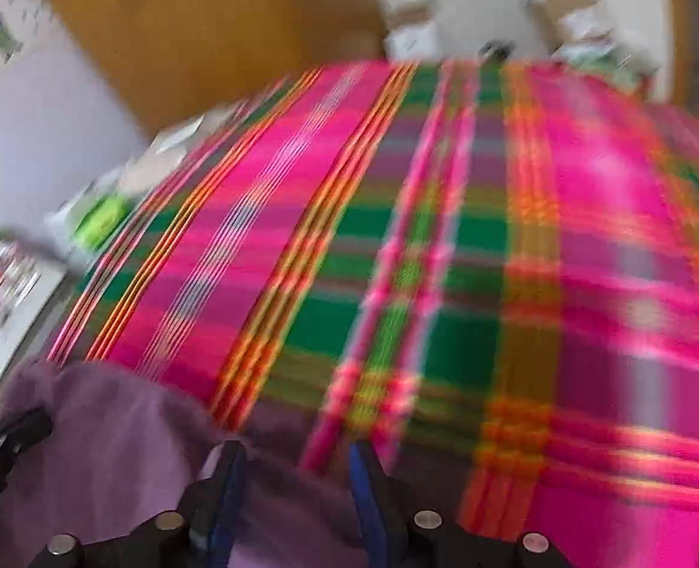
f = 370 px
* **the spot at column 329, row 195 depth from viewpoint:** 276 mm
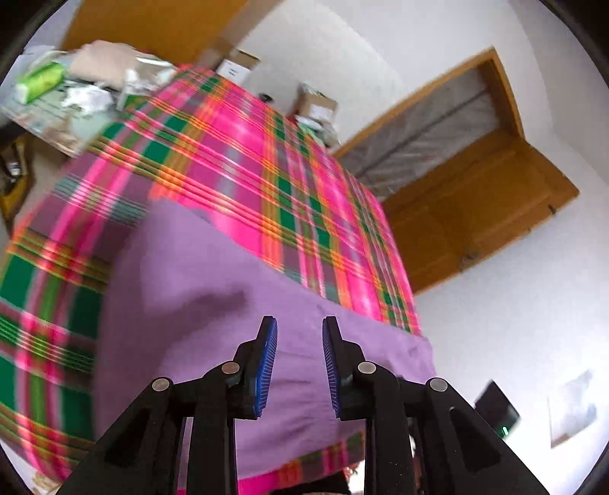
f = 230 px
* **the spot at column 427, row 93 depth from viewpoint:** 1070 mm
